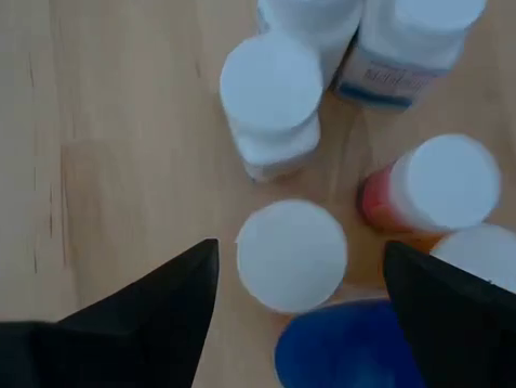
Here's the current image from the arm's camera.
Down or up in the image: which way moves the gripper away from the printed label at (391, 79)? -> down
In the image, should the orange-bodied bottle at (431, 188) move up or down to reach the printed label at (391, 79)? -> up
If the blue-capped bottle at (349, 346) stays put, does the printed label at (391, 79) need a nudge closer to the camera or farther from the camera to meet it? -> closer
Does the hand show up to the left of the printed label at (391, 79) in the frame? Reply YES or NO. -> YES
